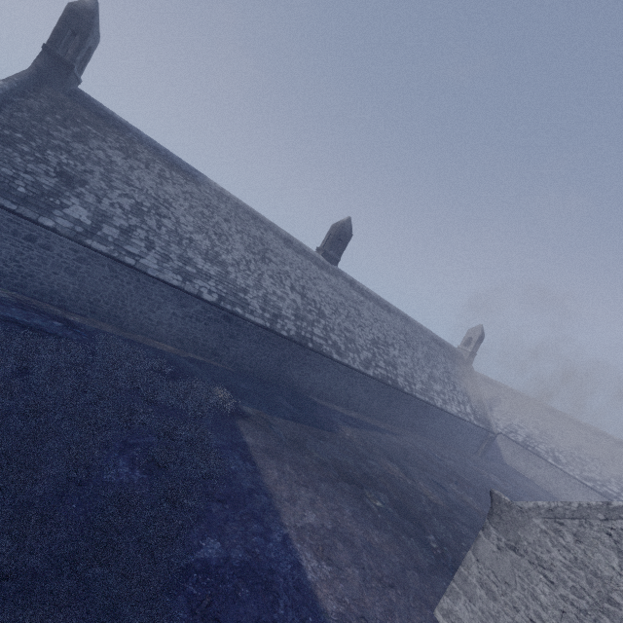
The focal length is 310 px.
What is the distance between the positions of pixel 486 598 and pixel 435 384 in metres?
22.7

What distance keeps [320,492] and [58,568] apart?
7.28 metres

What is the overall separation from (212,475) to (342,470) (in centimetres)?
612

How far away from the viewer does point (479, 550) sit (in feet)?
24.0

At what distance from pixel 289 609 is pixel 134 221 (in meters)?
15.5

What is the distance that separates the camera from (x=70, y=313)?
12859mm

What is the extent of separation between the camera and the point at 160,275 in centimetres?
1428

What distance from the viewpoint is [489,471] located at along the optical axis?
90.3 feet

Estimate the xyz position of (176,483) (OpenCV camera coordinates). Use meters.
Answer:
(-2.90, 3.69, 6.70)

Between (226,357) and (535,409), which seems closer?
(226,357)

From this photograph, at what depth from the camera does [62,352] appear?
9.23 m

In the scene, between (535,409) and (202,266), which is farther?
(535,409)

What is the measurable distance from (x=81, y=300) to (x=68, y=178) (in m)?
5.33

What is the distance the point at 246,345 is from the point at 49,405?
10.8 meters

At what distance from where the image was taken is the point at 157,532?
5.34m

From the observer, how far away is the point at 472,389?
3391 centimetres

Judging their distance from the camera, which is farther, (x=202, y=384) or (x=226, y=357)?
(x=226, y=357)

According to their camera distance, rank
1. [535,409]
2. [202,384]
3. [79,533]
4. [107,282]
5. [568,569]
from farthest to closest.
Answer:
1. [535,409]
2. [107,282]
3. [202,384]
4. [568,569]
5. [79,533]

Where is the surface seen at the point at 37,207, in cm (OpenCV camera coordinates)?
(-1060, -401, 1205)

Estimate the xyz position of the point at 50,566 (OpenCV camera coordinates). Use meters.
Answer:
(-3.50, 3.41, 4.18)

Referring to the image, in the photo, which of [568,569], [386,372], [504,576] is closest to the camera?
[568,569]

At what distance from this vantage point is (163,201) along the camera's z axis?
1647 centimetres

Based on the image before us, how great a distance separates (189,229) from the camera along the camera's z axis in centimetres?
1683
